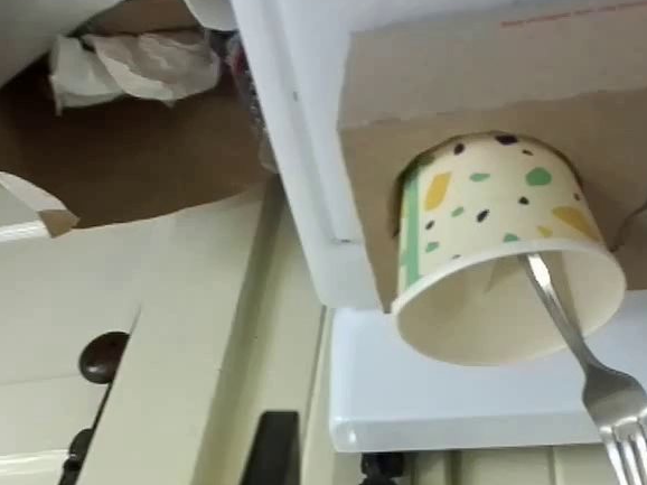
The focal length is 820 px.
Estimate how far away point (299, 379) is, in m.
0.61
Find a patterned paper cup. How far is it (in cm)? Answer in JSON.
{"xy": [493, 199], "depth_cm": 30.2}
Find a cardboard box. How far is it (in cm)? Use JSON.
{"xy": [597, 74], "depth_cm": 30.8}
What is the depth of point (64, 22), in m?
0.60
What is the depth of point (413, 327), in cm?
33.6
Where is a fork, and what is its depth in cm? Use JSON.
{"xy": [617, 399], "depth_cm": 34.2}
